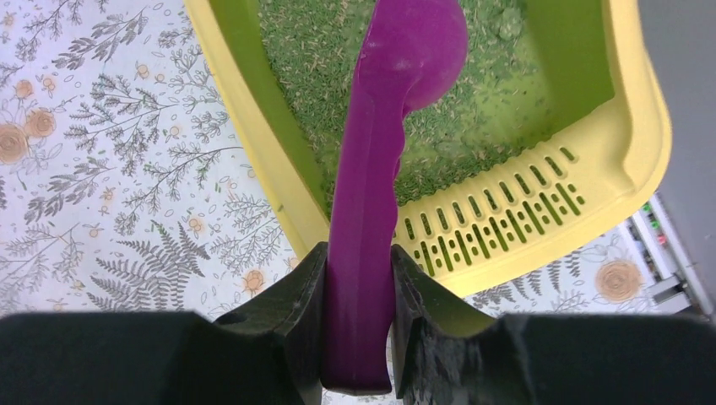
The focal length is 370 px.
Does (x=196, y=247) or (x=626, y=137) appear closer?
(x=626, y=137)

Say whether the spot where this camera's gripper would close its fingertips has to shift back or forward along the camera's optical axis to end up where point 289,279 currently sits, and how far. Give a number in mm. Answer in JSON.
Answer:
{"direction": "back", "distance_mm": 48}

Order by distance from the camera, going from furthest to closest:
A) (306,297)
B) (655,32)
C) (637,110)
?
(655,32) > (637,110) > (306,297)

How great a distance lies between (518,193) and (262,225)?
0.773 ft

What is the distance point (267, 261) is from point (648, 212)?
0.369 metres

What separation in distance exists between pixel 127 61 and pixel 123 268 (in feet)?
0.687

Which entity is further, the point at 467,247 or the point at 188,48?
the point at 188,48

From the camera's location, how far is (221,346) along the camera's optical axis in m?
0.041

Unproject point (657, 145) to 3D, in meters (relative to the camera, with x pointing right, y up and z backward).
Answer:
(0.191, 0.040, -0.233)

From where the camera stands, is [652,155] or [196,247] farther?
[196,247]

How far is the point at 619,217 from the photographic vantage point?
243mm

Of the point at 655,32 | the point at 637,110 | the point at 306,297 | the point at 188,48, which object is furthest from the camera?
the point at 188,48

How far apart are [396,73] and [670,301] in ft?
1.251

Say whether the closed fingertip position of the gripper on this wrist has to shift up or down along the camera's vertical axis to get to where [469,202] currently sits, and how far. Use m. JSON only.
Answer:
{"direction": "up", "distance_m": 0.021}

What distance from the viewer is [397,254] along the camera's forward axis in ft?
0.414

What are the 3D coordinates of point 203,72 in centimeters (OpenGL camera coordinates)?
(-15.5, 13.2, -35.8)

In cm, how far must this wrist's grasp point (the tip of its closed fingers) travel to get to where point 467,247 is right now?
12.4

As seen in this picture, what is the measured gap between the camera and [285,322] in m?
0.071

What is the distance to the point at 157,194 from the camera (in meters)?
0.365

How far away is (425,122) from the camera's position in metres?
0.341

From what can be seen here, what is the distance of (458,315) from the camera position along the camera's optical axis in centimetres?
7.6

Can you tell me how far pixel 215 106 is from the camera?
1.176ft

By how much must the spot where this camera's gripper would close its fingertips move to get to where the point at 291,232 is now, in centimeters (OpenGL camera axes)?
(-5.1, -0.1, -12.0)

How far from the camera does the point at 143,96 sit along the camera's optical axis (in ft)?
1.187

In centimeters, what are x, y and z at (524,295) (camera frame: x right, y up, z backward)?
(15.7, -8.6, -34.9)

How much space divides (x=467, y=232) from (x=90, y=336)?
0.237m

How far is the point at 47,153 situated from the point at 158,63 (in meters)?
0.148
